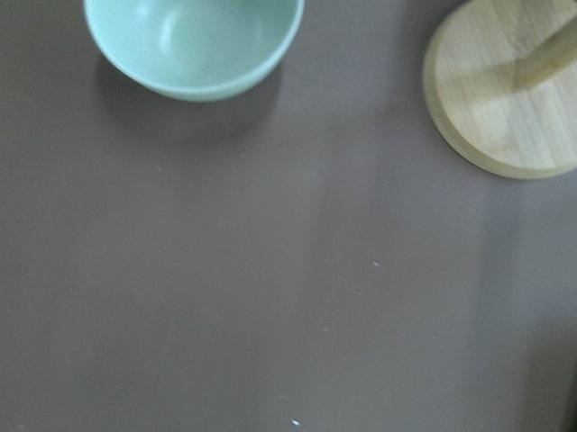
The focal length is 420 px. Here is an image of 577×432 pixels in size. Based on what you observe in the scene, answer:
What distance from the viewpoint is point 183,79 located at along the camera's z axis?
307 millimetres

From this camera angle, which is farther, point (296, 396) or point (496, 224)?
point (496, 224)

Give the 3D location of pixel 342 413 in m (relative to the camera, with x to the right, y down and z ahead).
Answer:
(0.035, 0.134, 0.281)

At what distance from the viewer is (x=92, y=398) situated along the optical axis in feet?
0.91

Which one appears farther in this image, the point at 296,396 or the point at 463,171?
the point at 463,171

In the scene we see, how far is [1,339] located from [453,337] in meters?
0.31

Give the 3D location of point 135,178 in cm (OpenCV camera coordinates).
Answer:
(-11.1, -2.6, 30.0)

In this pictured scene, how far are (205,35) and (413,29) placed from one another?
0.16 meters

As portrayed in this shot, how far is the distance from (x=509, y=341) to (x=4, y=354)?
0.35 metres

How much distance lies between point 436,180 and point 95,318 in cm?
26.0

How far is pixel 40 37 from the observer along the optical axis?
0.31 m

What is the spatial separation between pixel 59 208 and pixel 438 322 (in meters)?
0.28

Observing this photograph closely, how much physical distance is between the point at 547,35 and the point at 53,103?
14.52 inches

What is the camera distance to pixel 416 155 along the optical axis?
308 millimetres

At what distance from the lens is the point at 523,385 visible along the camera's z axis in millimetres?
286

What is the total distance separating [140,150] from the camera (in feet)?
0.99

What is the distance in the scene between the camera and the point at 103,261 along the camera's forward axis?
0.29 m

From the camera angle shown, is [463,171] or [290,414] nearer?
[290,414]

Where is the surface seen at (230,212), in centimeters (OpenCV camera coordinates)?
(-4.2, -0.1, 29.8)

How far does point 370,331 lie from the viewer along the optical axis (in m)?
0.29

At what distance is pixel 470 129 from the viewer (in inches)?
11.67
